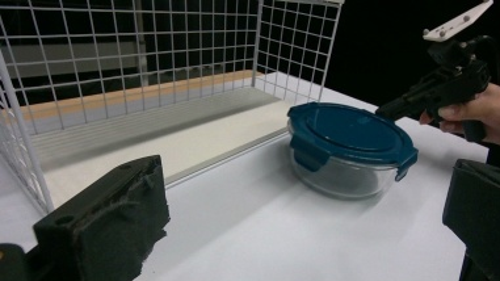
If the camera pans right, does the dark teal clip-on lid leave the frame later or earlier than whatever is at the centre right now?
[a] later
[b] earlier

a

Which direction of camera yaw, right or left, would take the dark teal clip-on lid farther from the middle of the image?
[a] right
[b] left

b

